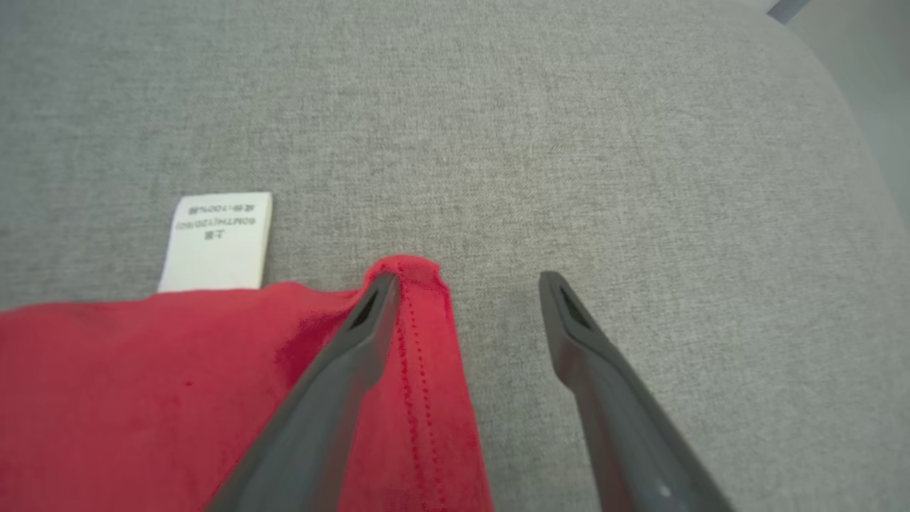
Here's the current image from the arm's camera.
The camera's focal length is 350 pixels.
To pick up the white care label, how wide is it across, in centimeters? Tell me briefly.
Looks like 2.8 centimeters.
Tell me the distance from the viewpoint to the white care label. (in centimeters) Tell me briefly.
Approximately 10.0 centimeters.
